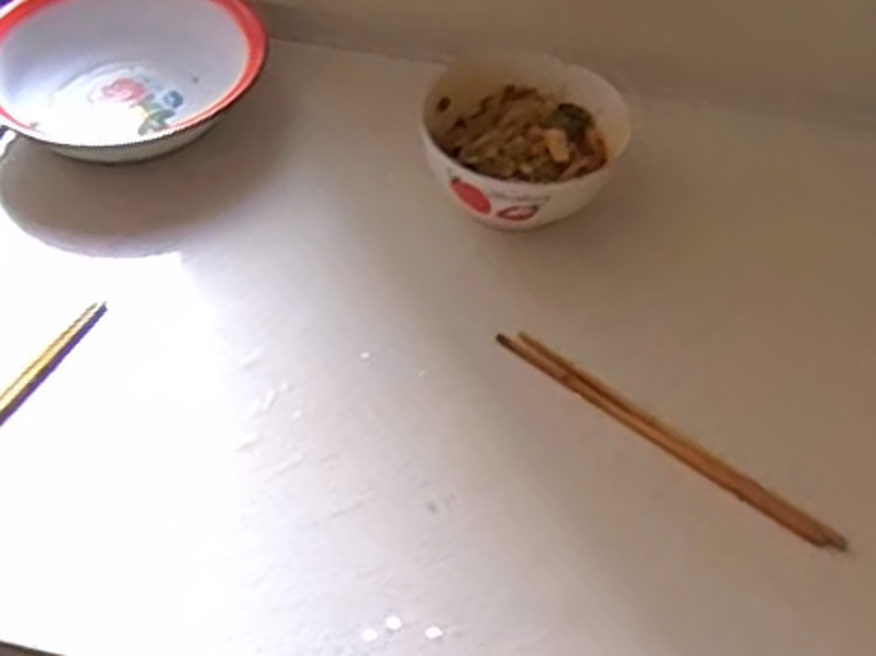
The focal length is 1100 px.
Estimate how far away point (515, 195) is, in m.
0.808
